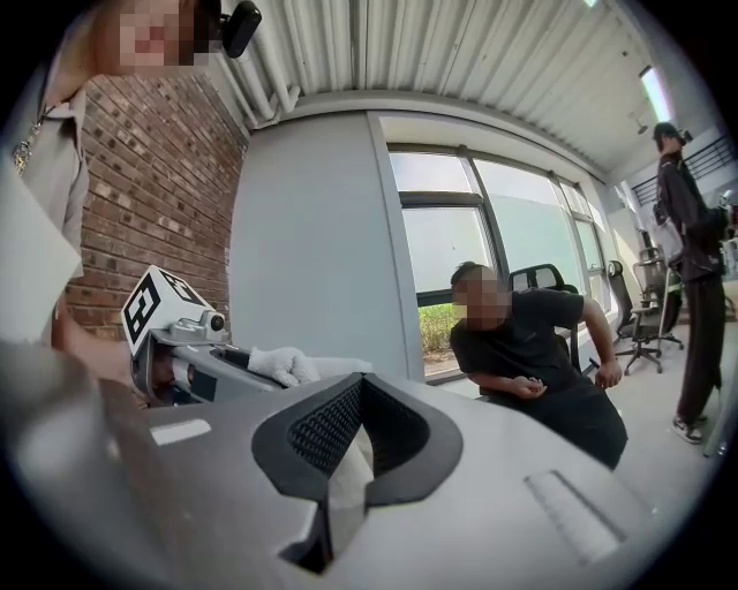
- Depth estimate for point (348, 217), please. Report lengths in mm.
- 1015 millimetres.
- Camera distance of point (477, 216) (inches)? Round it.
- 54 inches.
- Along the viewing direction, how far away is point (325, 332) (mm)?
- 936 millimetres.
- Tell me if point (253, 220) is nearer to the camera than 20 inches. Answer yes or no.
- No.
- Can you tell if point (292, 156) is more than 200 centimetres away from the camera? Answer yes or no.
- No.
